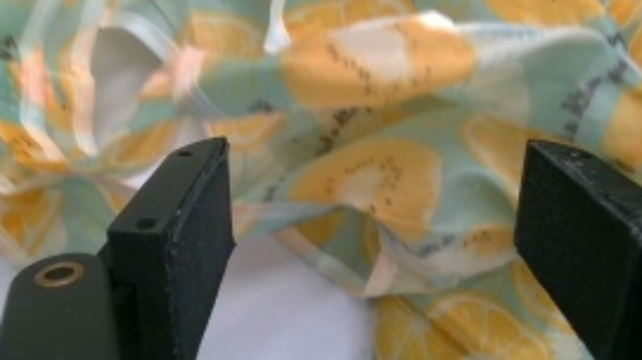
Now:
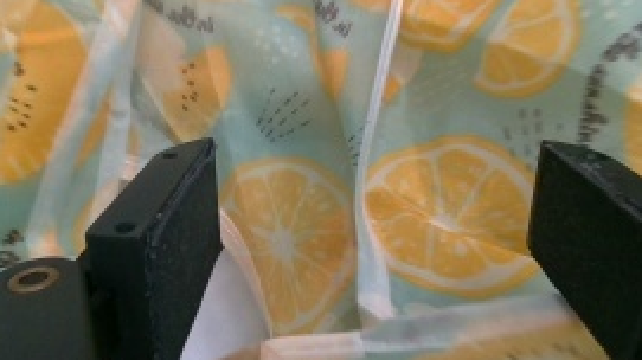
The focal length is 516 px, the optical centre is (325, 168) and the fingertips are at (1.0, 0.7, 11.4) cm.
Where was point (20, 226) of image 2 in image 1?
[15, 35]
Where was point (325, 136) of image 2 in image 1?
out of view
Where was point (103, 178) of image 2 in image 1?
[84, 20]
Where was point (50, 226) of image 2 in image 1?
[39, 44]
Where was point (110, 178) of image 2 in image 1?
[90, 22]
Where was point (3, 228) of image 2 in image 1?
[2, 33]
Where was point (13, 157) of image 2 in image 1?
out of view
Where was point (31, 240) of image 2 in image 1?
[23, 50]
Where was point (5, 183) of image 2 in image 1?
out of view
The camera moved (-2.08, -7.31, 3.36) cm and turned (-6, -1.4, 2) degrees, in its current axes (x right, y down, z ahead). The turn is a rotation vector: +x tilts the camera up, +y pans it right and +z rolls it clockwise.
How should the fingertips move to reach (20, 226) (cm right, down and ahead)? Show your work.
In image 1: (15, 35)
Lens distortion: small
Without the rotation = (15, 35) rotated by (6, 1.4, -2) degrees = (17, -11)
Parallax in y = -11 − 226 = -237 px
Pixels from centre = -11 − 168 = -179 px
Depth = (focal length × move down − pixels from centre × move ahead) / parallax = (516 × (-7.31) − (-179) × 3.36) / (-237) = (-3771.96 − (-601.44)) / (-237) = -3170.52 / (-237) = 13.4 cm
Right of the camera = (x − centre x) × depth / focal length = (20 − 325) × 13.4 / 516 = -7.9 cm
Down from the camera = (y − centre y) × depth / focal length = (226 − 168) × 13.4 / 516 = 1.5 cm
Offset = (right, down, depth) − fingertips = (-7.9, 1.5, 13.4) − (1.0, 0.7, 11.4) = (-8.9, 0.8, 2.0) cm
Is that point where the fingertips would close? no
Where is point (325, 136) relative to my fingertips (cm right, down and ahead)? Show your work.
In image 1: out of view, so can't triangulate
Estimated depth ≈ 15.0 cm
Right of the camera = (x − centre x) × depth / focal length = (325 − 325) × 15.0 / 516 = 0.0 cm
Down from the camera = (y − centre y) × depth / focal length = (136 − 168) × 15.0 / 516 = -0.9 cm
Offset = (right, down, depth) − fingertips = (0.0, -0.9, 15.0) − (1.0, 0.7, 11.4) = (-1.0, -1.6, 3.6) cm
Is that point where the fingertips would close? no
